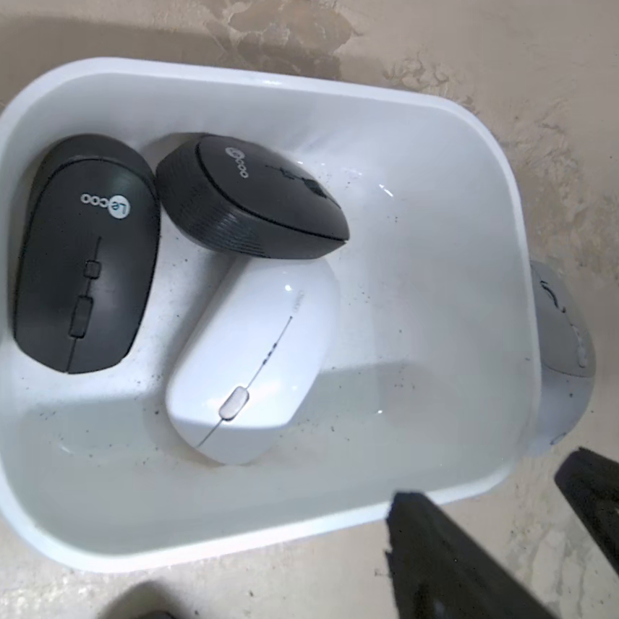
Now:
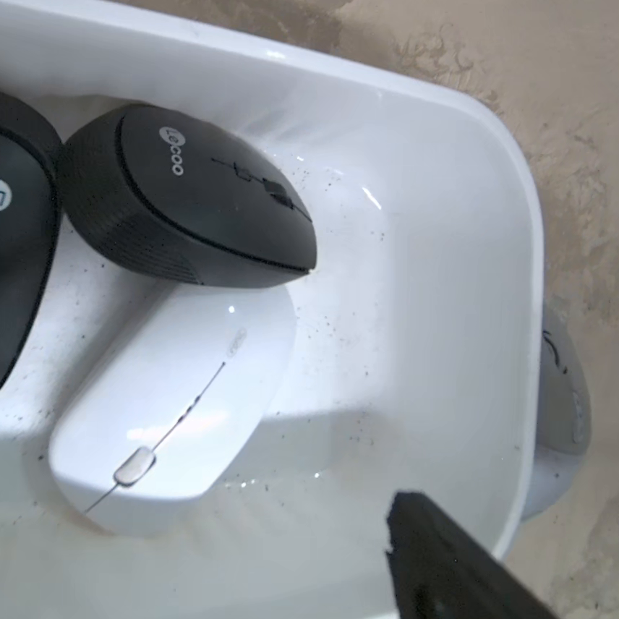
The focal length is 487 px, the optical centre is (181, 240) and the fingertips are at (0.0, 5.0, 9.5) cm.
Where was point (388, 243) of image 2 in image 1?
[402, 224]
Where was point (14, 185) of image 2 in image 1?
[130, 199]
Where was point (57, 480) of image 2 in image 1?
[174, 423]
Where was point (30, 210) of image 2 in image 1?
[140, 218]
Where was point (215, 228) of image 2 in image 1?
[276, 212]
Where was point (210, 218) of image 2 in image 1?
[271, 206]
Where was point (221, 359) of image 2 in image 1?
[288, 314]
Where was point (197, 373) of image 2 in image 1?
[271, 326]
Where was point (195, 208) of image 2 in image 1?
[261, 199]
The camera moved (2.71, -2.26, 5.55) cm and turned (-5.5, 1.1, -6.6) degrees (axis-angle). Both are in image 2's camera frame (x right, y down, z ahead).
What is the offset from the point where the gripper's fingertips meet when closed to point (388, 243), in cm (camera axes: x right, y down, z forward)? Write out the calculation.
Same point in image 1: (402, 224)
Lens distortion: small
Without the rotation = (402, 224) rotated by (5.5, -1.1, 6.6) degrees = (395, 202)
Disparity in y = 202 - 243 = -41 px
Pixels from centre = 202 - 240 = -38 px
Depth = (focal length * move down - pixels from centre * move ahead) / disparity = (487 * (-2.26) - (-38) * 5.55) / (-41) = (-1100.62 - (-210.9)) / (-41) = -889.72 / (-41) = 21.7 cm
Right of the camera = (x - centre x) * depth / focal length = (388 - 181) * 21.7 / 487 = 9.2 cm
Down from the camera = (y - centre y) * depth / focal length = (243 - 240) * 21.7 / 487 = 0.1 cm
From the fingertips = (right, down, depth) - fingertips = (9.2, 0.1, 21.7) - (0.0, 5.0, 9.5) = (9.2, -4.9, 12.2) cm
Between the fingers? no
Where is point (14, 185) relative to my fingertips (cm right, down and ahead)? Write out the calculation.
Same point in image 1: (130, 199)
Lens distortion: small
Without the rotation = (130, 199) rotated by (5.5, -1.1, 6.6) degrees = (128, 145)
Disparity in x = 128 - 14 = 114 px
Pixels from centre = 128 - 181 = -53 px
Depth = (focal length * move right - pixels from centre * move ahead) / disparity = (487 * 2.71 - (-53) * 5.55) / 114 = (1319.77 - (-294.15)) / 114 = 1613.92 / 114 = 14.2 cm
Right of the camera = (x - centre x) * depth / focal length = (14 - 181) * 14.2 / 487 = -4.9 cm
Down from the camera = (y - centre y) * depth / focal length = (185 - 240) * 14.2 / 487 = -1.6 cm
From the fingertips = (right, down, depth) - fingertips = (-4.9, -1.6, 14.2) - (0.0, 5.0, 9.5) = (-4.9, -6.6, 4.7) cm
Between the fingers? no
